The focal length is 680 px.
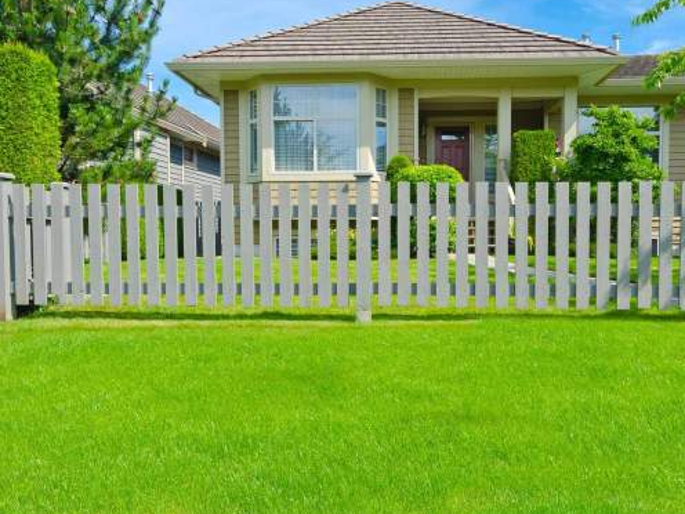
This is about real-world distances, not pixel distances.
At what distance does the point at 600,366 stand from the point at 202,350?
2628 millimetres

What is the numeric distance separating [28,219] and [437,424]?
16.0ft

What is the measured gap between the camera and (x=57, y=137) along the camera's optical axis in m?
7.53

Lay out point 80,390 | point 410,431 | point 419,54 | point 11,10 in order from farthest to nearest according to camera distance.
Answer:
point 419,54 → point 11,10 → point 80,390 → point 410,431

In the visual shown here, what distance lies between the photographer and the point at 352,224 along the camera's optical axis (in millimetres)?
13869

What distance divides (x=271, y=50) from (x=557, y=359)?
36.5 ft

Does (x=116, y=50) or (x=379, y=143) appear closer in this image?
(x=116, y=50)

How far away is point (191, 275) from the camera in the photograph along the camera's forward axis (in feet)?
21.0

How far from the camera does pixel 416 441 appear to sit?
304cm

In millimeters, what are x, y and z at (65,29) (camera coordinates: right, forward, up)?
(-4494, 11485, 3701)

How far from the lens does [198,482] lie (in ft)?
8.81

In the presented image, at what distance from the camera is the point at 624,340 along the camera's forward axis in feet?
15.3

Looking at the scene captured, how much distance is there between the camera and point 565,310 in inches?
239

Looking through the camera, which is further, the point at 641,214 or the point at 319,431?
the point at 641,214

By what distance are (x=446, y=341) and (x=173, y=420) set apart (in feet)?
7.01

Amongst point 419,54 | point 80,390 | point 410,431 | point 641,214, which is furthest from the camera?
point 419,54

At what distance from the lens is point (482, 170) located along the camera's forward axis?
60.8 ft

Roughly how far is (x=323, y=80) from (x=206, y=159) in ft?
44.0

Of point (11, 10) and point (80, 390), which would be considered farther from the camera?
point (11, 10)

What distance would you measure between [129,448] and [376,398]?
127cm

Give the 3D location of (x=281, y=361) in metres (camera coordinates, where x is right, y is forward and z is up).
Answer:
(-0.39, 4.46, -0.67)

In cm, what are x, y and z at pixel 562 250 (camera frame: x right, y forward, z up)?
(192, 584, 5)

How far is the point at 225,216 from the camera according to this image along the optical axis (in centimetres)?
629
